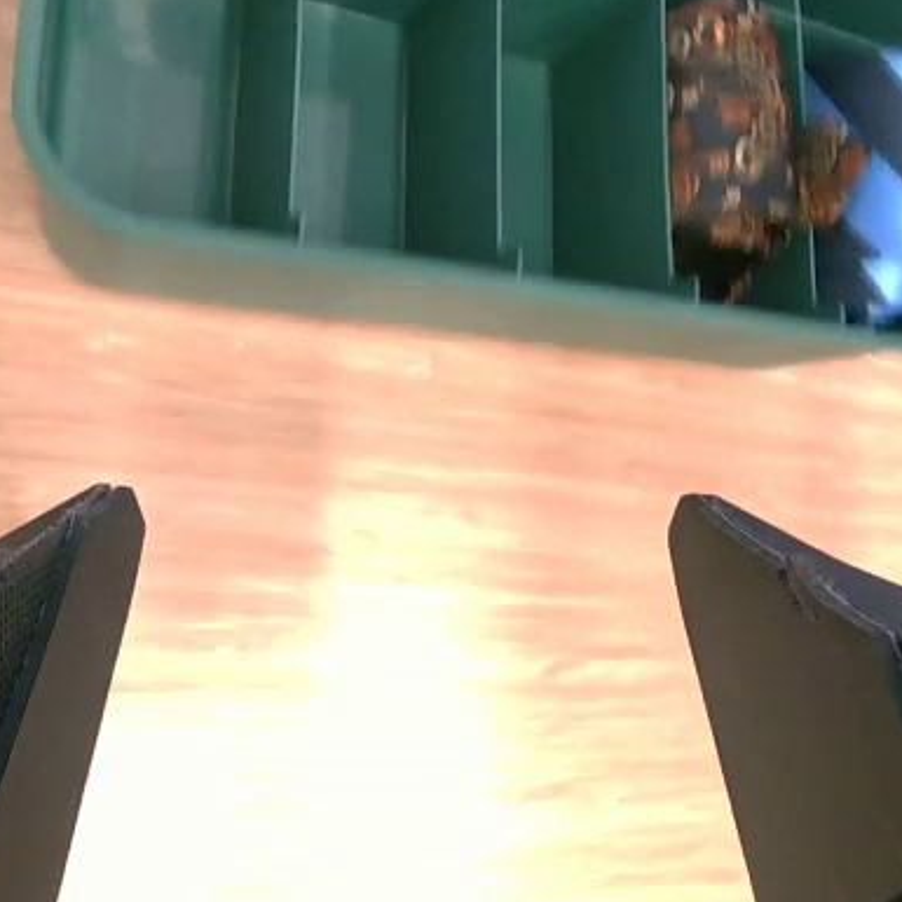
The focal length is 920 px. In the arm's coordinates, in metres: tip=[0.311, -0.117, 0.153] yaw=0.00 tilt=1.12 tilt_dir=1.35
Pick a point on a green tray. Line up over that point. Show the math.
Green tray: at (340, 76)
Going straight down, the gripper lands at: (214, 549)
Offset right in the picture ~ 0.034 m
Offset up in the picture ~ 0.158 m
Picture right, in the arm's axes = (cos(yaw), sin(yaw)) = (cos(0.00), sin(0.00)) = (1.000, 0.000)
Picture up, in the arm's axes = (-sin(yaw), cos(yaw)) = (0.000, 1.000)
Move = offset right * picture right + offset up * picture up = 0.034 * (1.000, 0.000) + 0.158 * (0.000, 1.000) = (0.034, 0.158) m
Target = tip + move = (0.311, -0.117) + (0.034, 0.158) = (0.345, 0.041) m
Length of the move = sqrt(0.034**2 + 0.158**2) = 0.162 m
Already lined up (within 0.02 m)? 0.162 >= 0.02, so no
